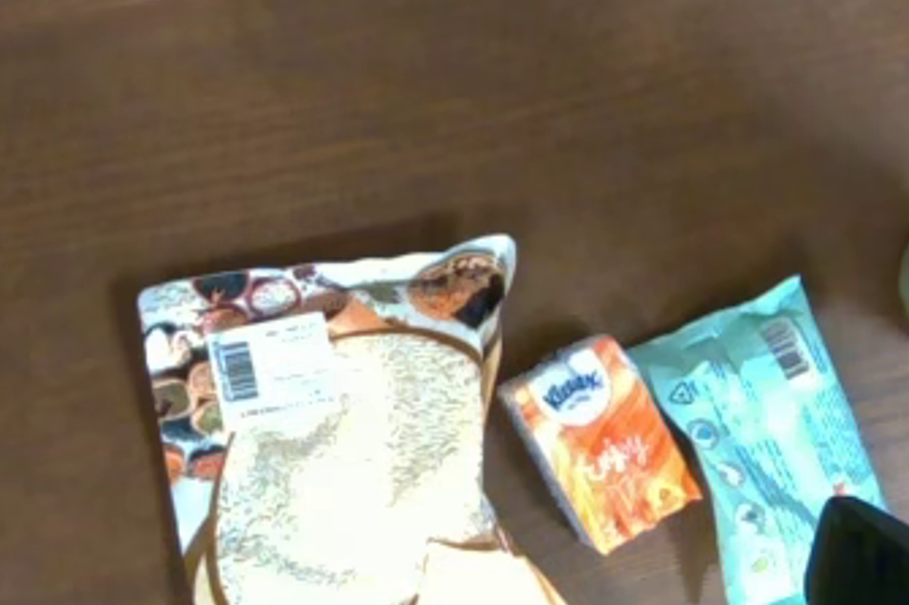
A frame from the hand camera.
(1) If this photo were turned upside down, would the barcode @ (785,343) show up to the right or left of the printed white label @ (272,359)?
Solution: Left.
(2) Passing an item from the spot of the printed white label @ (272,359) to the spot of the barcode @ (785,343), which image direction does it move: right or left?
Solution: Right.
